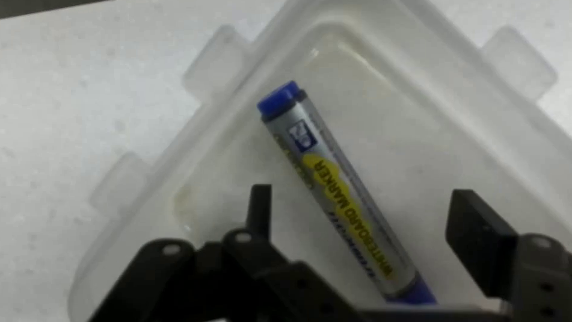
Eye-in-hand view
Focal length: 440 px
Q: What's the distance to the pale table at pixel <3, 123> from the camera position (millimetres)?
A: 181 mm
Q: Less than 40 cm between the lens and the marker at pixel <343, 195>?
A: Yes
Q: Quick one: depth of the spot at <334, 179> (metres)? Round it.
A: 0.16 m
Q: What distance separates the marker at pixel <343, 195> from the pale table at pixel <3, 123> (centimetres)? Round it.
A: 14 cm
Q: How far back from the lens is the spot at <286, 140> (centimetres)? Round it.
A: 16 cm
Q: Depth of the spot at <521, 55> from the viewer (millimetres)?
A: 169 mm
